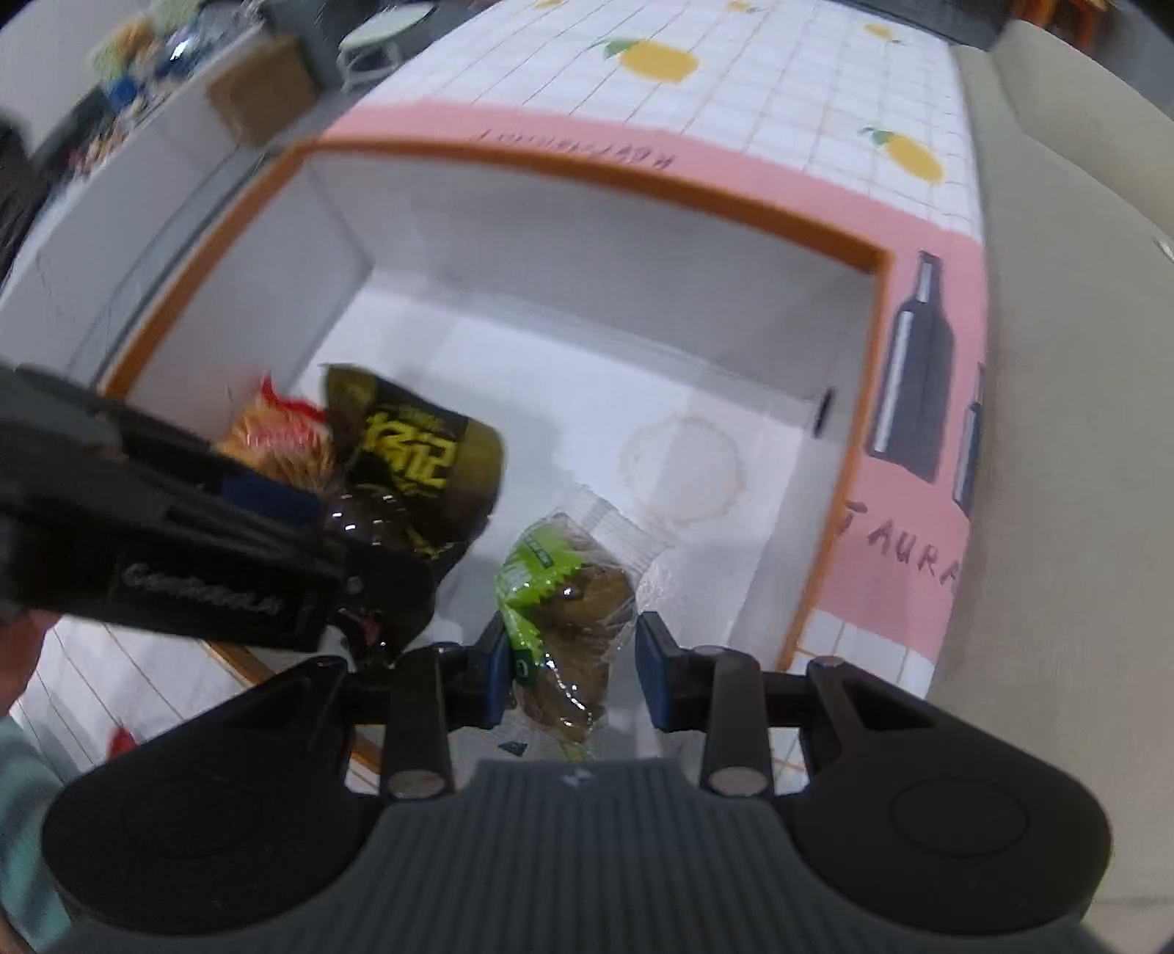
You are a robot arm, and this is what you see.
Input: How broad is the round stain (inches)? Round it. Answer in a sentence.
Output: That'd be about 2 inches.
Input: what is distance of the box located at <266, 91> to the camera
(Unit: inches) Round it. Tell me briefly.
Output: Somewhere near 40 inches.
